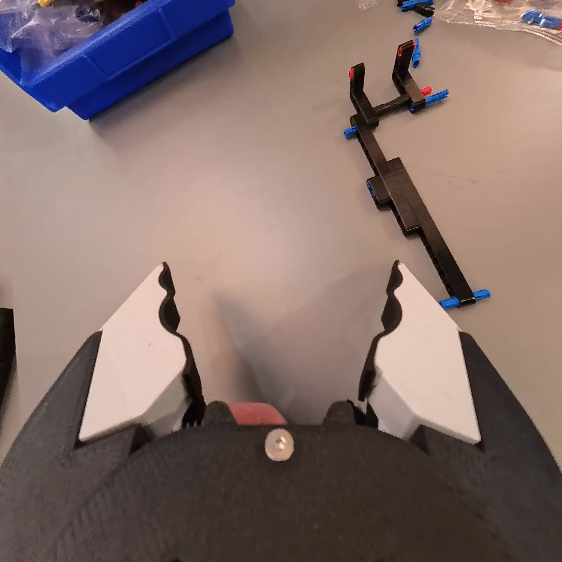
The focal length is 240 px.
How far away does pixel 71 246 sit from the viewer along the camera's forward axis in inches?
8.46

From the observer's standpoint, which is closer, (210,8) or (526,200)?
(526,200)

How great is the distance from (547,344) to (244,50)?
0.330 m

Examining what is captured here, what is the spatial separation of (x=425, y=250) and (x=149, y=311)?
151 millimetres

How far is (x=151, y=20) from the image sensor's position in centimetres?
20.1

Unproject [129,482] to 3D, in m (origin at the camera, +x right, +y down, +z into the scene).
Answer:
(-0.028, 0.038, 0.044)

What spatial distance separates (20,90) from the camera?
0.323 meters

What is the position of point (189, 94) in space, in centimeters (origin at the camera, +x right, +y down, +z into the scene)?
(-9.1, -18.5, 23.4)

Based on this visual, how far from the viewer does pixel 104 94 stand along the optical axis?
0.791ft

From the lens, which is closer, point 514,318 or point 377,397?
point 377,397

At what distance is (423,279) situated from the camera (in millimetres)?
139

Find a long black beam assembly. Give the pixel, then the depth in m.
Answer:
(404, 197), 0.147 m

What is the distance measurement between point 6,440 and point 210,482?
27.0 centimetres

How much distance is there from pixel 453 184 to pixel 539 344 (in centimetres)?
10.0

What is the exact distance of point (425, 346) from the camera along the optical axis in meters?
0.076

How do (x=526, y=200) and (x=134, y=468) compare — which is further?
(x=526, y=200)

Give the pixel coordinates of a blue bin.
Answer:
(115, 51)

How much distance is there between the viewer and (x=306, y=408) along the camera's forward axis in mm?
134

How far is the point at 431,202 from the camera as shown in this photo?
15.0 centimetres
